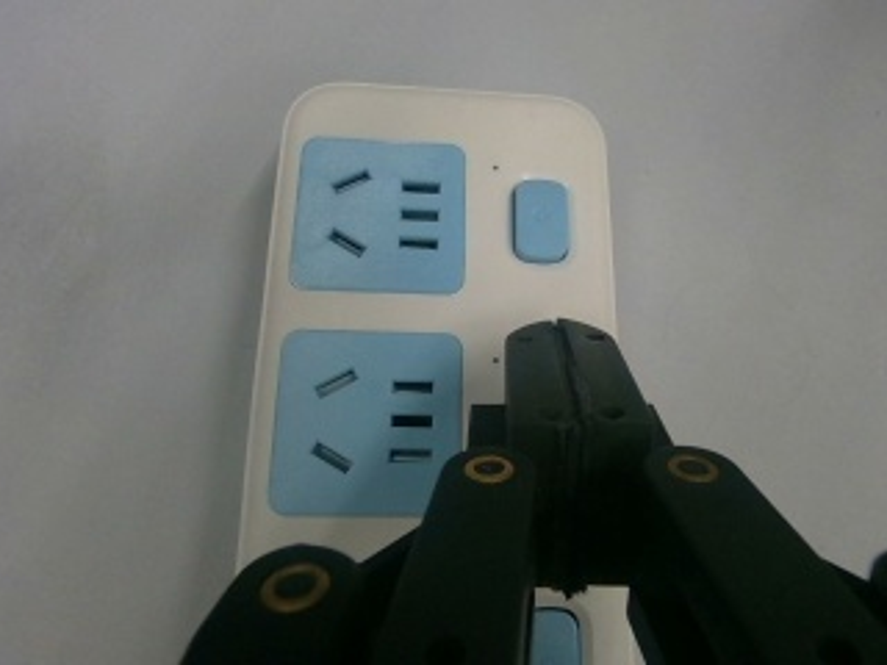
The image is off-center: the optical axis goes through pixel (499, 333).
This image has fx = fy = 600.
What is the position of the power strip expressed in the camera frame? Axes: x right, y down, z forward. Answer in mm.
-13, -22, 126
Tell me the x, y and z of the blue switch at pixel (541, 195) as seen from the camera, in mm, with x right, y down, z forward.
9, -30, 130
